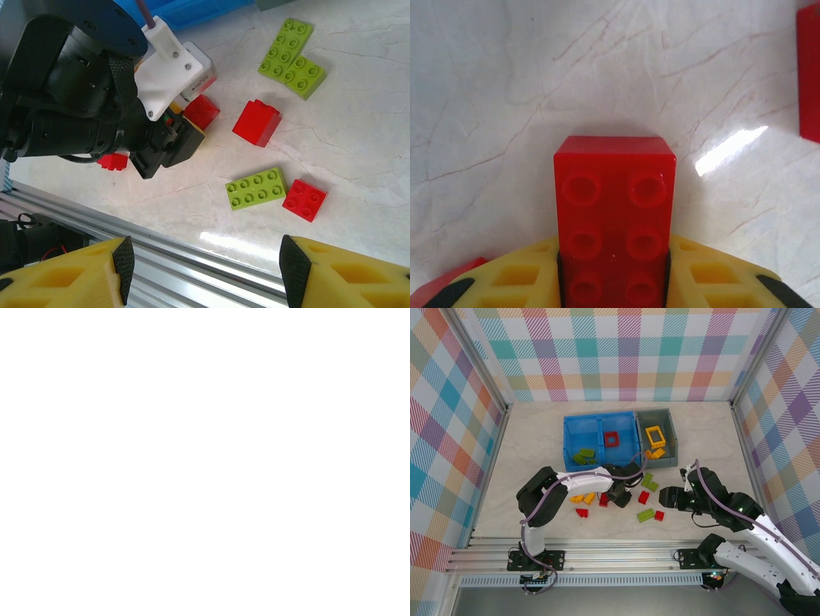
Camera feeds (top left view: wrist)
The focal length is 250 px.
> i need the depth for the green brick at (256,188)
It's roughly 10.6 inches from the lens.
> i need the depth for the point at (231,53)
It's roughly 12.6 inches from the lens.
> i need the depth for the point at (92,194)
It's roughly 17.7 inches from the lens.
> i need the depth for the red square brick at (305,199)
It's roughly 9.6 inches from the lens.
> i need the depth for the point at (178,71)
It's roughly 8.1 inches from the lens.
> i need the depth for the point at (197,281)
It's roughly 12.7 inches from the lens.
